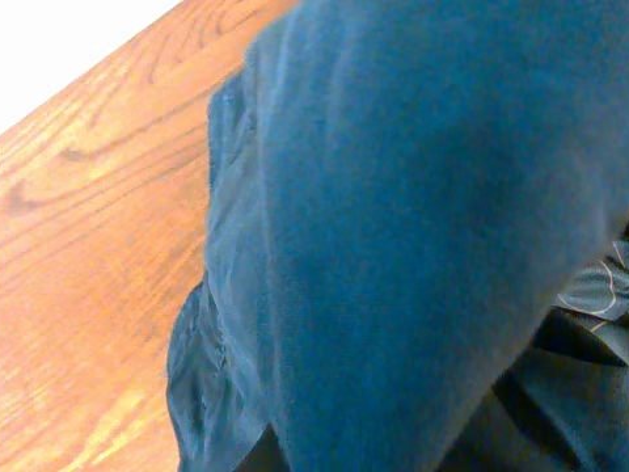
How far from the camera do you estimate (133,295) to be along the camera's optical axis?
0.414m

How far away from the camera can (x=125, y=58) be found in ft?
1.484

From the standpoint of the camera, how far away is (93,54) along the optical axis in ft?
1.474

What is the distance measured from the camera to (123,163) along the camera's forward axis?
435mm

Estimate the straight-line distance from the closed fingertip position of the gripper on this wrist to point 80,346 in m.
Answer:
0.404

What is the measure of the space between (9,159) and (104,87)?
12.9 cm

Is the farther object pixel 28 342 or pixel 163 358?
pixel 28 342

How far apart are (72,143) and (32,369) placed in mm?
228

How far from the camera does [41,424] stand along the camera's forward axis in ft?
1.369

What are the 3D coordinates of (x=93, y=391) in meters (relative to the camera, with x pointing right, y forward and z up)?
(-0.207, 0.410, -0.146)

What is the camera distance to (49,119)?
1.516 ft

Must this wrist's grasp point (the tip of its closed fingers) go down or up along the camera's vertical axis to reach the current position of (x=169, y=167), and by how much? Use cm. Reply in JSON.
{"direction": "up", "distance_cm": 10.2}

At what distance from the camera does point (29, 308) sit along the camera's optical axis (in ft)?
1.433

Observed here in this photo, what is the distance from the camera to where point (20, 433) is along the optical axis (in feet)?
1.381

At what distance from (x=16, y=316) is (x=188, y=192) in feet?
0.711

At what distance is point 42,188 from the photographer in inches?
17.81

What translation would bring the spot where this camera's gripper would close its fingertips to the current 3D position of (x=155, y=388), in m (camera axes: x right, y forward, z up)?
(-0.150, 0.302, -0.106)

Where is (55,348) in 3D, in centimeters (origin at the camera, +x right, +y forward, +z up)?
(-25.1, 42.5, -10.9)

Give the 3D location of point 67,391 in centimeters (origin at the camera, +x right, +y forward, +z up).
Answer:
(-23.5, 41.6, -14.8)

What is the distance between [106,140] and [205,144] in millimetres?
109

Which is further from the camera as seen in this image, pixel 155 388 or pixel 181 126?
pixel 181 126

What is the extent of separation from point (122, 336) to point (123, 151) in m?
0.182

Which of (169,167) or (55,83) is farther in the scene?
(55,83)

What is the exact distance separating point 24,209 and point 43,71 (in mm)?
142
